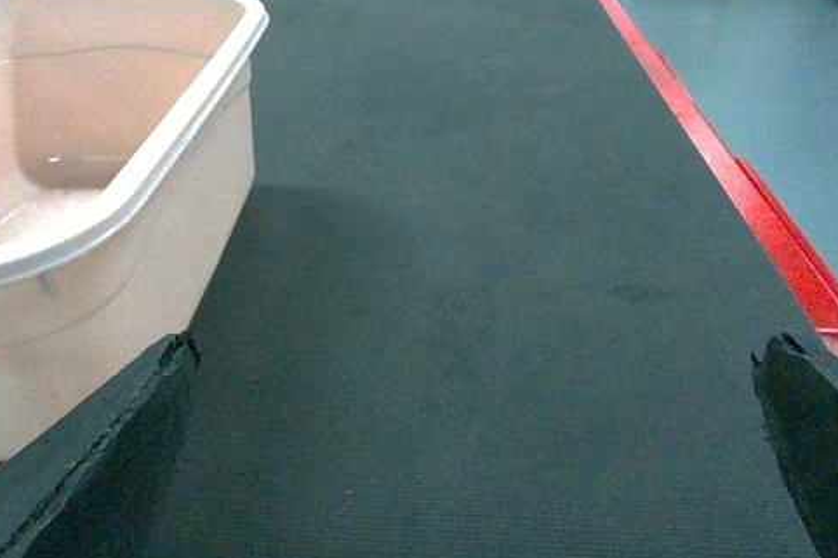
For the next grasp on the box near 14,322, shift left or shift right?
a) left b) right
a)
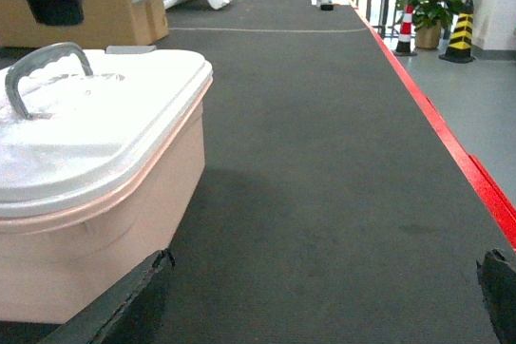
For the next grasp on the box near 84,224, shift left or shift right?
a) left b) right
a)
